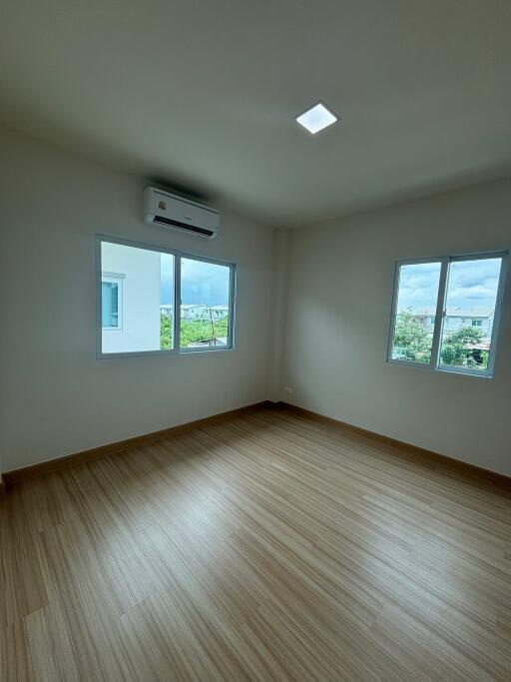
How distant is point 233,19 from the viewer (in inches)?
46.2

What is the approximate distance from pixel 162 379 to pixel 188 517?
4.89 feet

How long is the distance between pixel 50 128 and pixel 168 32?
132 centimetres

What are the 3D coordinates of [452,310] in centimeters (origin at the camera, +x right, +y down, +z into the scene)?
(200, -31, 268)

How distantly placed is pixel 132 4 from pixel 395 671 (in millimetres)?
3005

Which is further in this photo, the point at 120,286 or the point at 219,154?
the point at 120,286

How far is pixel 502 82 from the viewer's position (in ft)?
4.60

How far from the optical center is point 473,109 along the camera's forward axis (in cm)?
159

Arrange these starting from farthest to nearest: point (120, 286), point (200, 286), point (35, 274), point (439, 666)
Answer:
1. point (200, 286)
2. point (120, 286)
3. point (35, 274)
4. point (439, 666)

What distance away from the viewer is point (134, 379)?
8.98 ft

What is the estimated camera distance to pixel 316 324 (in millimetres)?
3715

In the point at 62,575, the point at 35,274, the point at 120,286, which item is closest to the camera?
the point at 62,575

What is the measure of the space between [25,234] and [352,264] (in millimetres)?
3296

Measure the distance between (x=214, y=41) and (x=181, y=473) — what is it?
114 inches

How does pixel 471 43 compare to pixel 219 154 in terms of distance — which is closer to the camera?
pixel 471 43

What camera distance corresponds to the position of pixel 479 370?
101 inches

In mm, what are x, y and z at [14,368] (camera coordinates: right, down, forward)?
(-1900, 220, 2078)

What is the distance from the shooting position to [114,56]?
1.38 meters

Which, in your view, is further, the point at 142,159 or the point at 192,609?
the point at 142,159

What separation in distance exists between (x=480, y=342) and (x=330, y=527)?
2.20 metres

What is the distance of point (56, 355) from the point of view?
7.39 feet

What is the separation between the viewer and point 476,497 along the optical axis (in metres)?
2.20

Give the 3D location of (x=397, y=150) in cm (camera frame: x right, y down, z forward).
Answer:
(108, -145, 201)
